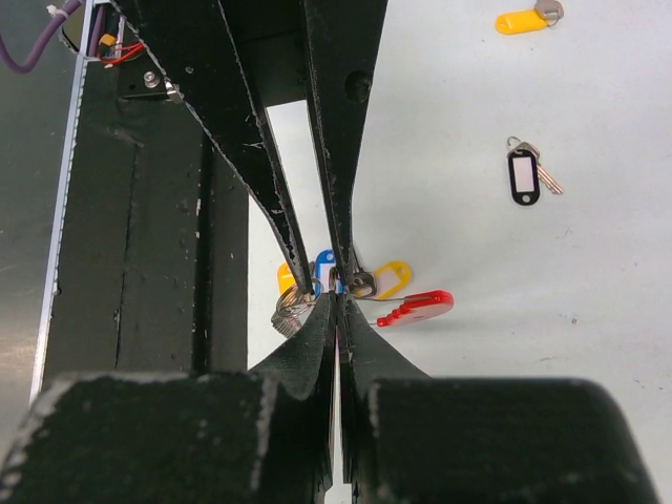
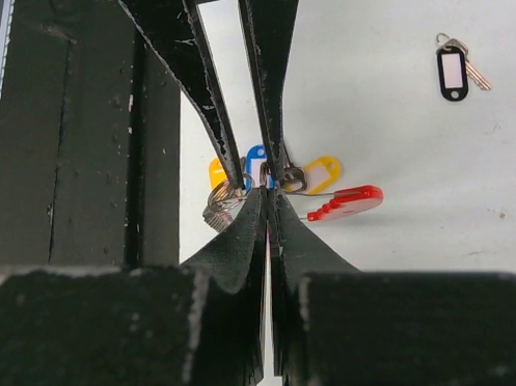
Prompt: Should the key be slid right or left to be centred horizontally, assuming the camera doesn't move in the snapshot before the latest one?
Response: left

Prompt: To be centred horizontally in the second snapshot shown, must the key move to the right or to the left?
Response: left

